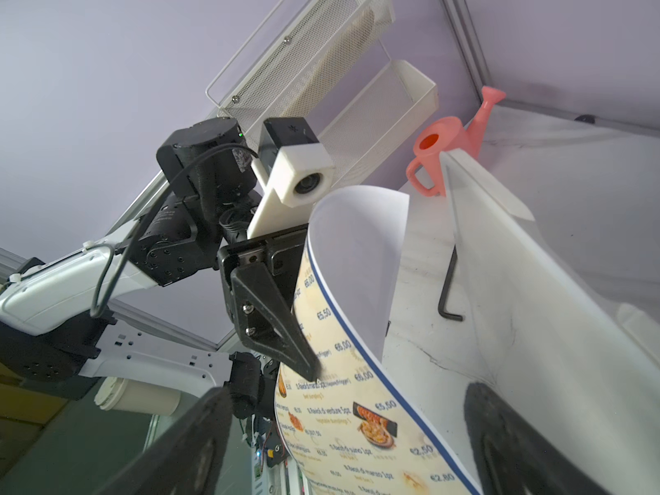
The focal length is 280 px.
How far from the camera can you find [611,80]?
1.313 ft

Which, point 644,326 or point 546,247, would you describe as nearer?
point 644,326

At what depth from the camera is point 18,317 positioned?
0.32 m

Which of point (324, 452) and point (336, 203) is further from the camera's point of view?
point (324, 452)

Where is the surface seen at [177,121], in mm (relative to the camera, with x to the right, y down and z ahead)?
(-296, -231, 557)

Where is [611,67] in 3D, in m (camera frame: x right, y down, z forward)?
(0.422, -0.252, 0.388)

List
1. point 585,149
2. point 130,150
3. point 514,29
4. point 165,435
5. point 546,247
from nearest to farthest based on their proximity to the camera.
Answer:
point 165,435 → point 546,247 → point 585,149 → point 514,29 → point 130,150

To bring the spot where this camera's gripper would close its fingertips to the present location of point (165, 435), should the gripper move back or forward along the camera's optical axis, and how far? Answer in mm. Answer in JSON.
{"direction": "back", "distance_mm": 21}

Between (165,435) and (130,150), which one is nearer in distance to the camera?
(165,435)

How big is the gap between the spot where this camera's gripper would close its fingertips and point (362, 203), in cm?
9.3

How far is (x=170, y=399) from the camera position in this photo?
2.740ft

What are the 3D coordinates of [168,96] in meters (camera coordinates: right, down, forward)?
(-0.302, -0.265, 0.533)

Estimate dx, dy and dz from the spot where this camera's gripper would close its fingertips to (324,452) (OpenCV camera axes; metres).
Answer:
(-0.009, 0.088, 0.106)

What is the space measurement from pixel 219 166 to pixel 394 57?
20.67 inches

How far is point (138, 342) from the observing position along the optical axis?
433 mm

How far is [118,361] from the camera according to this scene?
0.41 m

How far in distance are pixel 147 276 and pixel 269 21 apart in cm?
46.4

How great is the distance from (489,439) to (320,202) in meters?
0.11

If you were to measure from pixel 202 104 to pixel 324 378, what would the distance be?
1.849ft

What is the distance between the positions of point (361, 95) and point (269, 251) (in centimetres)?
49.8

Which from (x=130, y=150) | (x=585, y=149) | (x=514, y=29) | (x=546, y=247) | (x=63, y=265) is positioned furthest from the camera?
(x=130, y=150)

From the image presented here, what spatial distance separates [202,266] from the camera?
284mm

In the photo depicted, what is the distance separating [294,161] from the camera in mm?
158

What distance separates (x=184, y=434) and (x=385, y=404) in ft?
0.30

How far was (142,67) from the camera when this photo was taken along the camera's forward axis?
504 mm

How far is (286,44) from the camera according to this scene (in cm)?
51.1

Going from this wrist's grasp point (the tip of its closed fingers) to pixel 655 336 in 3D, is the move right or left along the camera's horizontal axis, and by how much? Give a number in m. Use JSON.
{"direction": "right", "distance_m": 0.096}
